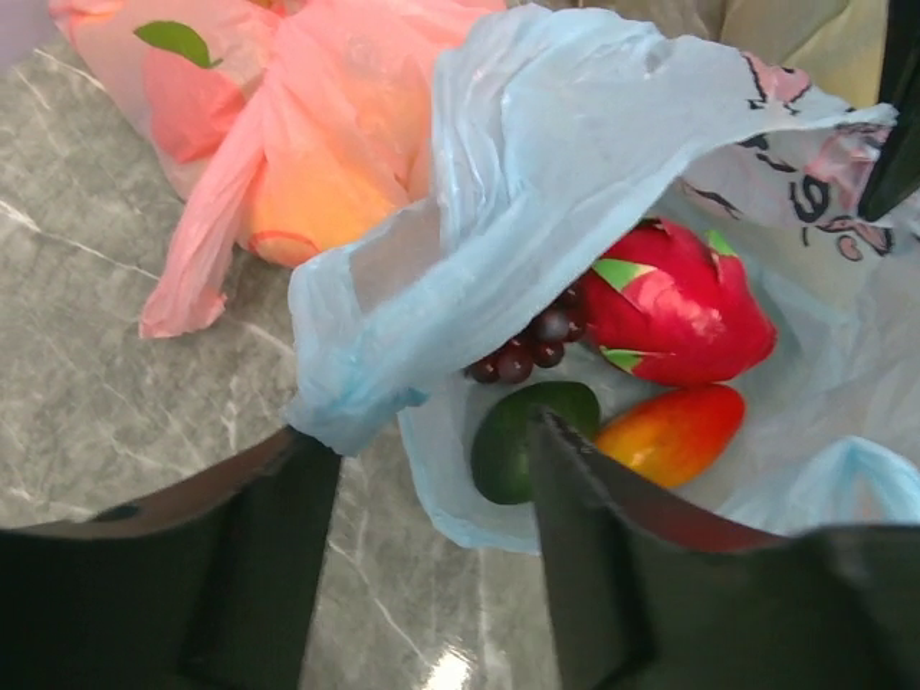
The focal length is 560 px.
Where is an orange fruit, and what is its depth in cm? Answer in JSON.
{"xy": [674, 431], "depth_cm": 32.1}
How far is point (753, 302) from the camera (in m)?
0.320
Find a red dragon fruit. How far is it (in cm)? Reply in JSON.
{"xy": [674, 309], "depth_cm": 30.8}
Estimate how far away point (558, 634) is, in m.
0.109
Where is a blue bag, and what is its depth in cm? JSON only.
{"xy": [496, 245], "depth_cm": 12.3}
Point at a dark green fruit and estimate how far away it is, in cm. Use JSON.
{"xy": [512, 446], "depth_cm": 30.7}
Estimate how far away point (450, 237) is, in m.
0.126
